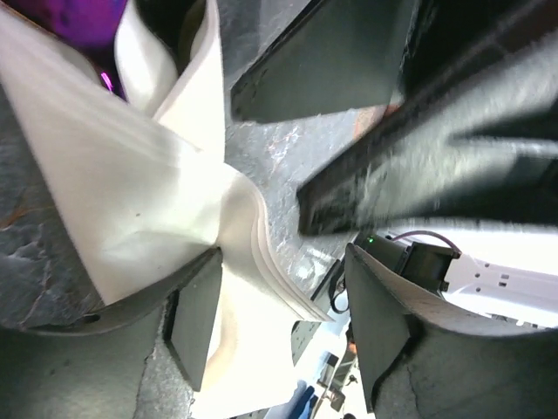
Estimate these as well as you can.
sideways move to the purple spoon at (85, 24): 1.6 inches left
